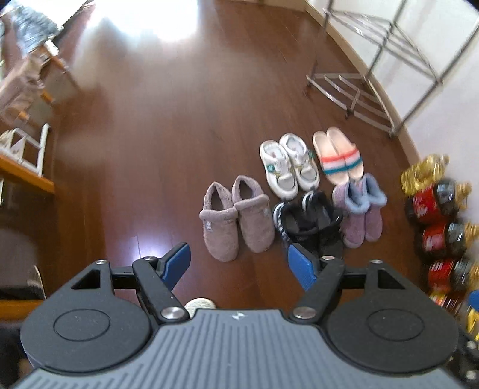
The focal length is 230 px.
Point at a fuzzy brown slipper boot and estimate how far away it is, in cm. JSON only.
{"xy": [251, 203], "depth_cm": 73.3}
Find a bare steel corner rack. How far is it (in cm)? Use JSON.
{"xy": [381, 31], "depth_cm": 68.3}
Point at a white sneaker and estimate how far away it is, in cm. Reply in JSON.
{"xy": [301, 157], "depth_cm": 80.4}
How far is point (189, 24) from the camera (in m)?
1.169
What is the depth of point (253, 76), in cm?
100.4
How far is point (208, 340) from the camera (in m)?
0.051
